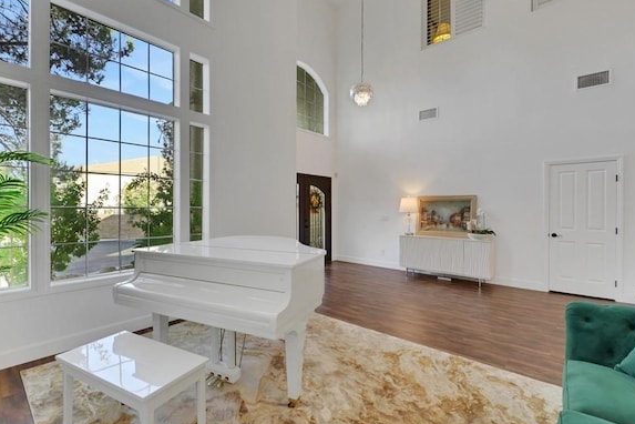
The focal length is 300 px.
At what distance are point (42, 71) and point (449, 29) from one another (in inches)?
242

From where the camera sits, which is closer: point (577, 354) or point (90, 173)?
point (577, 354)

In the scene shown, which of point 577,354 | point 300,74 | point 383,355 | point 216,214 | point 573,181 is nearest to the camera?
point 577,354

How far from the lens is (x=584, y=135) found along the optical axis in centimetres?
439

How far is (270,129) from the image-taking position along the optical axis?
4.50 meters

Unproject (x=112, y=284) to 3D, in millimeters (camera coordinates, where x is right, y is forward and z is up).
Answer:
(-2036, 2957, -720)

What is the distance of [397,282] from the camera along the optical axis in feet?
17.3

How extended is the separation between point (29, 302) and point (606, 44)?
7.31 metres

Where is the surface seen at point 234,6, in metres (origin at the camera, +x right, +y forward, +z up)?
(-1.11, 3.95, 2.73)

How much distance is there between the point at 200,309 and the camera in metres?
1.81

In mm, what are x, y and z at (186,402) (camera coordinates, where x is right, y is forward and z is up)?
(-860, 1967, -1247)

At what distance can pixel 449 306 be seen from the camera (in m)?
4.02

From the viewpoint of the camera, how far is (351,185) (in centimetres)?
703

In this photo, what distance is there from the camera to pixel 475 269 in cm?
500

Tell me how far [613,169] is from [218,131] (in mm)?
5365

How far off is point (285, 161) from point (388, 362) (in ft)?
10.5

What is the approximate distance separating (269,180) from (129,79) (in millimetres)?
2077

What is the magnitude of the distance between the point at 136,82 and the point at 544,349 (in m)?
4.85

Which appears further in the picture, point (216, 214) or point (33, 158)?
point (216, 214)

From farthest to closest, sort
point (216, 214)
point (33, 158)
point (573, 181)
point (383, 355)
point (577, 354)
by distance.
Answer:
point (573, 181)
point (216, 214)
point (383, 355)
point (33, 158)
point (577, 354)

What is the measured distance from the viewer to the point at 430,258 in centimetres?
549

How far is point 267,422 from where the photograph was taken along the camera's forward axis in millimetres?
1804

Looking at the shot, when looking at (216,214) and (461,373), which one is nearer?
(461,373)
